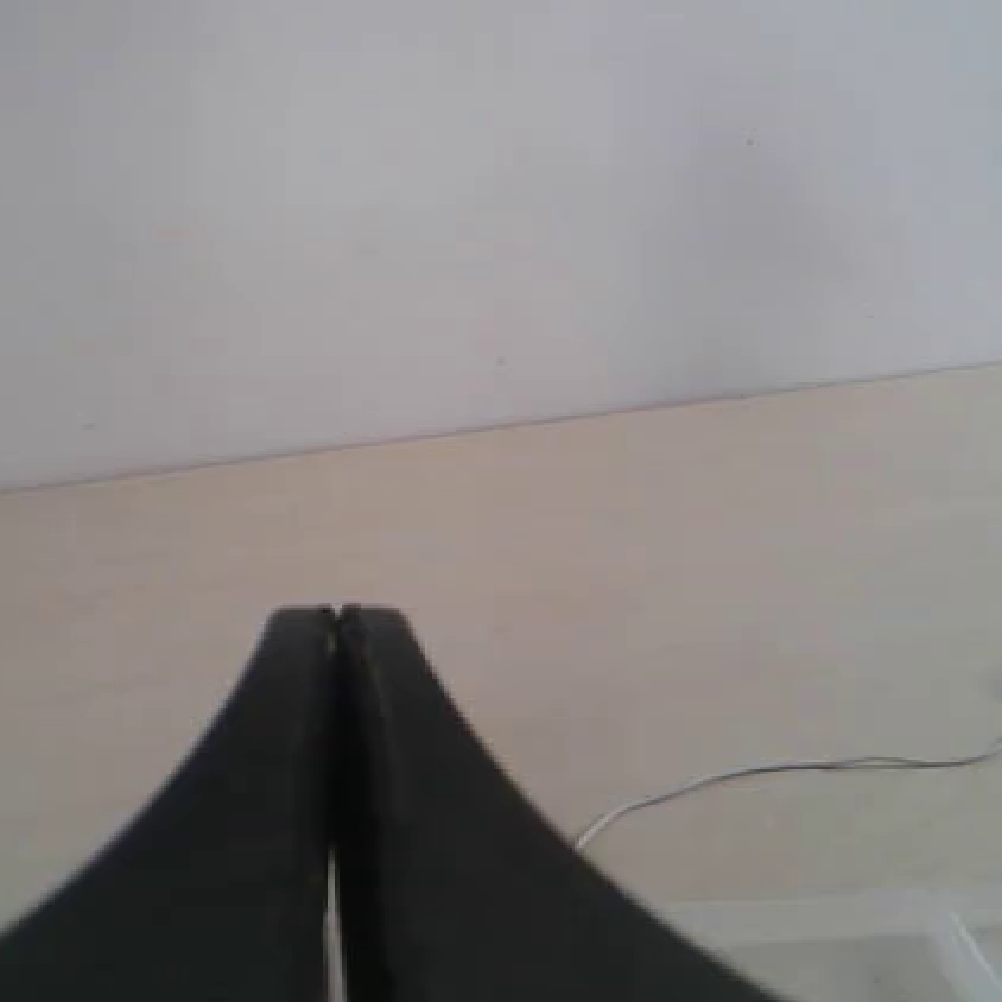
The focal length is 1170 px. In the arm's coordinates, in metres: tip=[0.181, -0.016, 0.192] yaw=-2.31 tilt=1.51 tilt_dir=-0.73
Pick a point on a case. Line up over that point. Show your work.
Case: pixel (910, 931)
Going straight down, the gripper lands: below the image
Error right in the image ≈ 0.155 m
Error up in the image ≈ 0.163 m
Image right, in the arm's axes = (cos(yaw), sin(yaw)) = (cos(-2.31), sin(-2.31)) = (-0.674, -0.739)
Image up, in the arm's axes = (-sin(yaw), cos(yaw)) = (0.739, -0.674)
Move = error right * image right + error up * image up = 0.155 * (-0.674, -0.739) + 0.163 * (0.739, -0.674) = (0.016, -0.224) m
Goal = tip + move = (0.181, -0.016) + (0.016, -0.224) = (0.197, -0.240) m
Length of the move = sqrt(0.016^2 + (-0.224)^2) = 0.225 m
Lined up before moving (within 0.02 m)? 0.225 >= 0.02, so no
